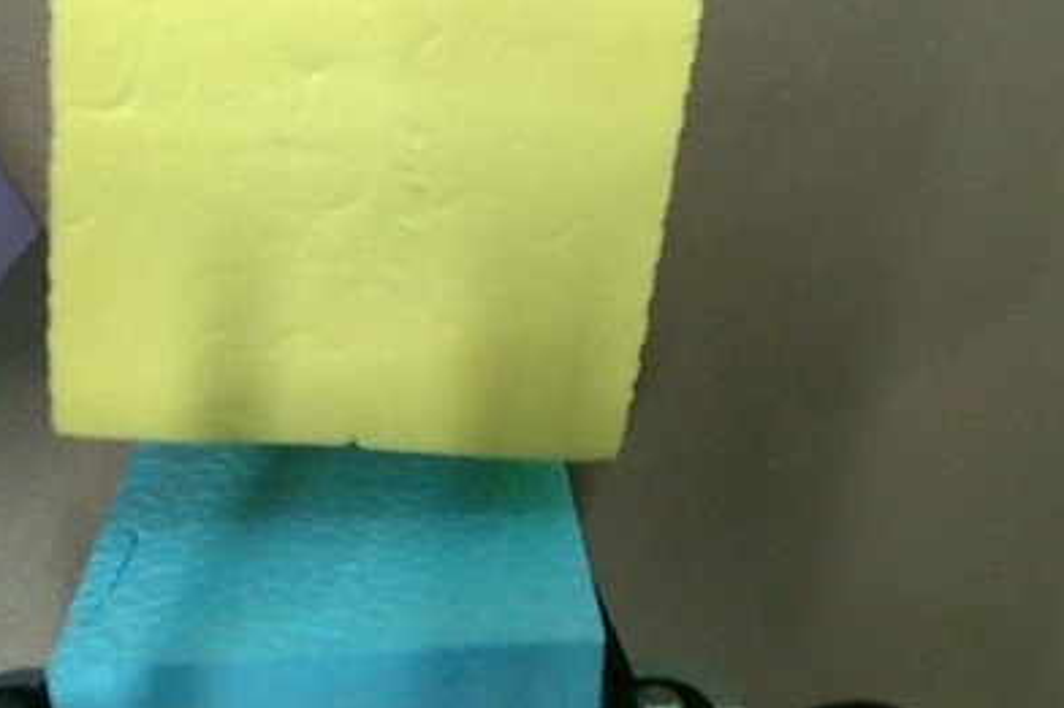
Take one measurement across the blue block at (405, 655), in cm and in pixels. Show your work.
True size ≈ 5.8 cm
Opposite edges: (55, 655), (603, 655)
Apparent size = 603 − 55 = 548 px
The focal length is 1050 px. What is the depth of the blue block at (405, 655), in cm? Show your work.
Distance = focal length × true size ÷ apparent size = 1050 × 5.8 ÷ 548 = 11.1 cm
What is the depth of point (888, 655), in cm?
20.0
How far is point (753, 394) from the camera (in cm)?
18.1
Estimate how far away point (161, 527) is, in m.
0.127
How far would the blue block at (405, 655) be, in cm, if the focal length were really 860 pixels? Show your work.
Distance = focal length × true size ÷ apparent size = 860 × 5.8 ÷ 548 = 9.1 cm
